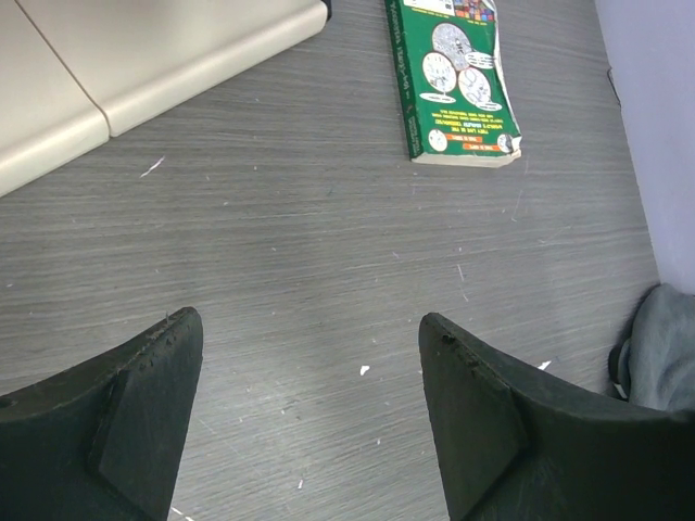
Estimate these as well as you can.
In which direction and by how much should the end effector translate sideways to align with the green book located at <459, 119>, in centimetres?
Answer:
15.1 cm right.
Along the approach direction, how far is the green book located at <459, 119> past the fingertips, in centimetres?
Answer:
34.3 cm from the fingertips.
